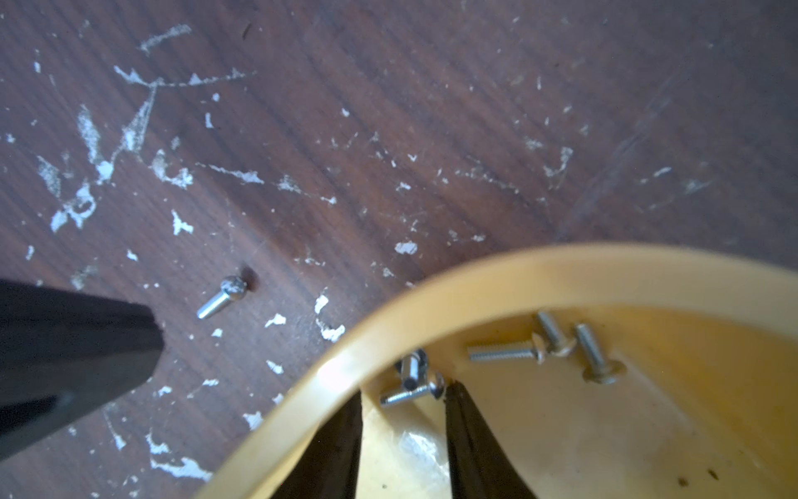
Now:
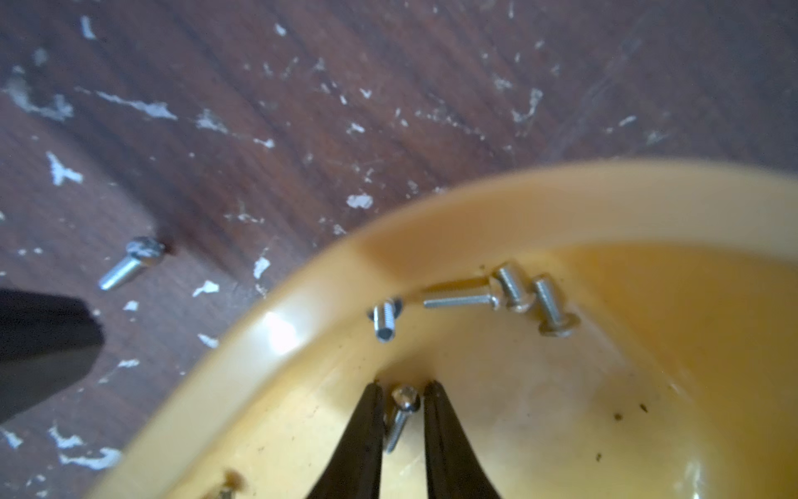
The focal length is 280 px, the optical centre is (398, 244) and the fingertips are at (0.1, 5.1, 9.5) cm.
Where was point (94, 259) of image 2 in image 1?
[194, 293]
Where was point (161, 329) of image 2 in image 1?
[238, 354]
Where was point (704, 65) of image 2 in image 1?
[741, 116]
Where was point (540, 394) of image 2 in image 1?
[589, 448]
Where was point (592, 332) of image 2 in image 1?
[641, 381]
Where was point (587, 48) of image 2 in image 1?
[614, 109]
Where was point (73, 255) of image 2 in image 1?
[180, 290]
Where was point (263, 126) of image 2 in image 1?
[328, 186]
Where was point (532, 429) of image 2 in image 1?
[582, 486]
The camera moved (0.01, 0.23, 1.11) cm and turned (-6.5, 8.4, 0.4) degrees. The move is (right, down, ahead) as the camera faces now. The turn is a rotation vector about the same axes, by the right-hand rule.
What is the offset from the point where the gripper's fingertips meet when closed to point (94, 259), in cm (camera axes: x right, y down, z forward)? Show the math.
Match in image 1: (194, 293)
Lens distortion: small
Corrected for the turn = (194, 293) rotated by (6.5, -8.4, -0.4) degrees = (127, 267)
Shift in x = 127 - 94 = 33 px
Pixels from centre = 127 - 398 = -271 px
Depth = (focal length * move right - pixels from centre * move ahead) / shift = (280 * 0.01 - (-271) * 1.11) / 33 = (2.8 - (-300.81)) / 33 = 303.61 / 33 = 9.2 cm
Right of the camera = (x - centre x) * depth / focal length = (94 - 398) * 9.2 / 280 = -10.0 cm
Down from the camera = (y - centre y) * depth / focal length = (259 - 244) * 9.2 / 280 = 0.5 cm
Offset = (right, down, depth) - fingertips = (-10.0, 0.5, 9.2) - (0.1, 5.1, 9.5) = (-10.1, -4.6, -0.3) cm
Would closing now pinch that exact spot? no
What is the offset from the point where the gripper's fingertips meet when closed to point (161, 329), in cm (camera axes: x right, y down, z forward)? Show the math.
Match in image 1: (238, 354)
Lens distortion: small
Corrected for the turn = (238, 354) rotated by (6.5, -8.4, -0.4) degrees = (187, 329)
Shift in x = 187 - 161 = 26 px
Pixels from centre = 187 - 398 = -211 px
Depth = (focal length * move right - pixels from centre * move ahead) / shift = (280 * 0.01 - (-211) * 1.11) / 26 = (2.8 - (-234.21)) / 26 = 237.01 / 26 = 9.1 cm
Right of the camera ≈ -7.8 cm
Down from the camera ≈ 2.6 cm
Offset = (right, down, depth) - fingertips = (-7.8, 2.6, 9.1) - (0.1, 5.1, 9.5) = (-7.9, -2.5, -0.4) cm
Would closing now pinch that exact spot? no
